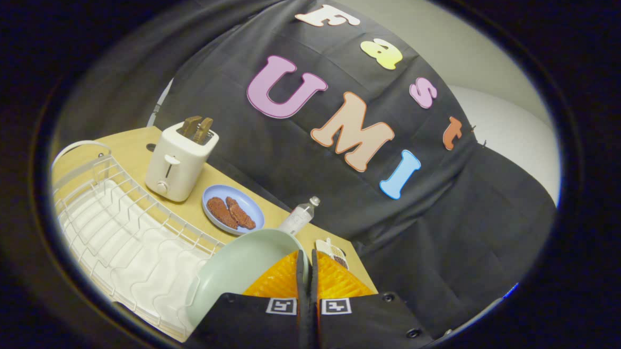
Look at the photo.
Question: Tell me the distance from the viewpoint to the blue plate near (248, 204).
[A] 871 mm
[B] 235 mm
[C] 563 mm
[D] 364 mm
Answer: C

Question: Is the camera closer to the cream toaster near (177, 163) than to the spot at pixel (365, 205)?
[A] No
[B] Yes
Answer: B

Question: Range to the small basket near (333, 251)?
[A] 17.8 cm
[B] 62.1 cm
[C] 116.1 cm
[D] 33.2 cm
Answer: B

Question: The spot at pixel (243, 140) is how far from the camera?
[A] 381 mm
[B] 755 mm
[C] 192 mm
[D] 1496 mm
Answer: B

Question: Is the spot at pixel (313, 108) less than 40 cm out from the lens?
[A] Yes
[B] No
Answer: B

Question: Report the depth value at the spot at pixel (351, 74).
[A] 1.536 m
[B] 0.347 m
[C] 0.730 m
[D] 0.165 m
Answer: C

